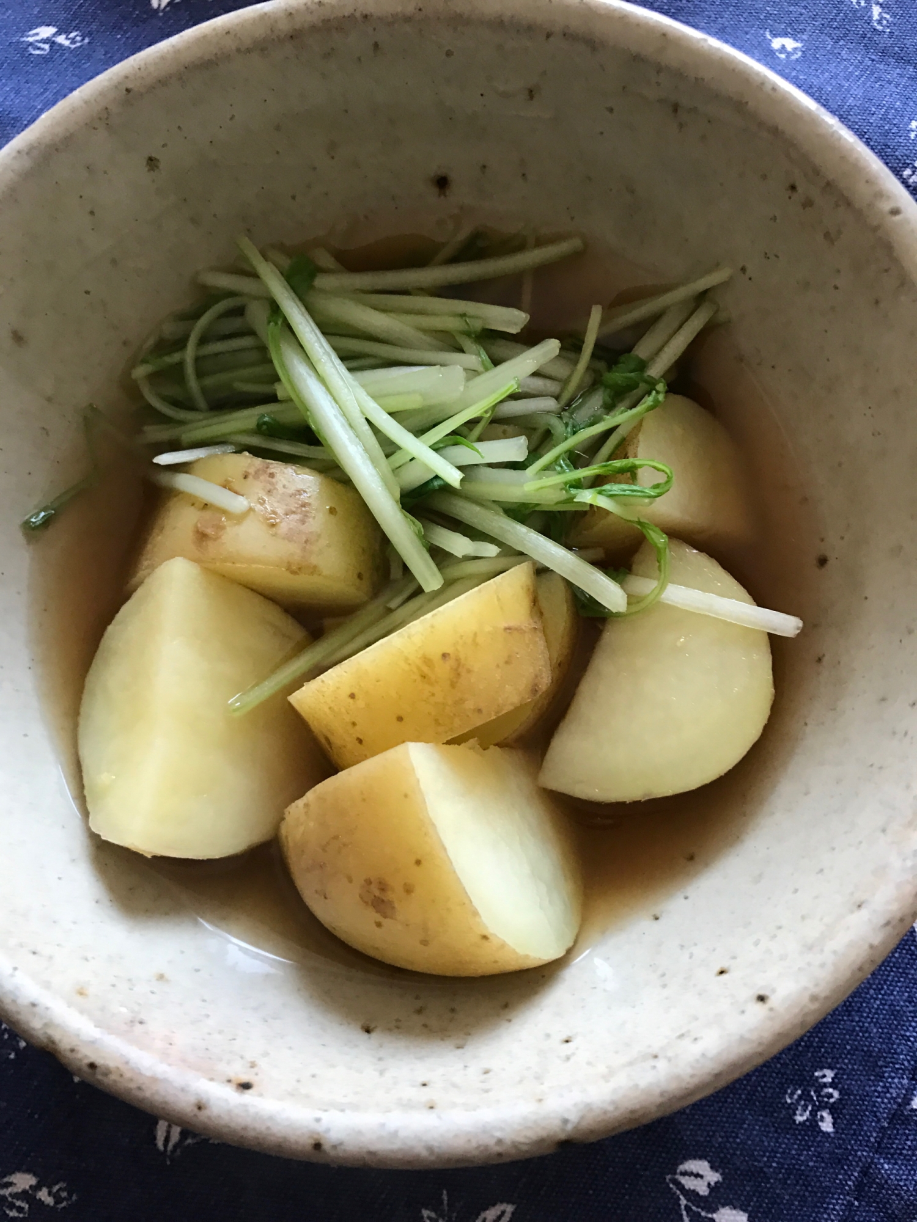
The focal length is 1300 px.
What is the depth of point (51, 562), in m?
0.215
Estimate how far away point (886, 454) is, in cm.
19.4
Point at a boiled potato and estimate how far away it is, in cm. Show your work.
Pixel: (188, 718)
Edges: (188, 855), (195, 564)
Size in the image = √((195 − 188)² + (855 − 564)²) = 291 px
True size ≈ 4.6 cm
Depth = focal length × true size ÷ size in the image = 1300 × 4.6 ÷ 291 = 20.5 cm
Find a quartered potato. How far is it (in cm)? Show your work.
Pixel: (439, 860)
Edges: (282, 823), (581, 897)
Size in the image = √((581 − 282)² + (897 − 823)²) = 308 px
True size ≈ 4.5 cm
Depth = focal length × true size ÷ size in the image = 1300 × 4.5 ÷ 308 = 19.0 cm
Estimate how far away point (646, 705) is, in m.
0.204
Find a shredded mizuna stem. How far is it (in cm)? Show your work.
Pixel: (447, 271)
Edges: (315, 286), (582, 247)
Size in the image = √((582 − 315)² + (286 − 247)²) = 270 px
True size ≈ 4.6 cm
Depth = focal length × true size ÷ size in the image = 1300 × 4.6 ÷ 270 = 22.1 cm
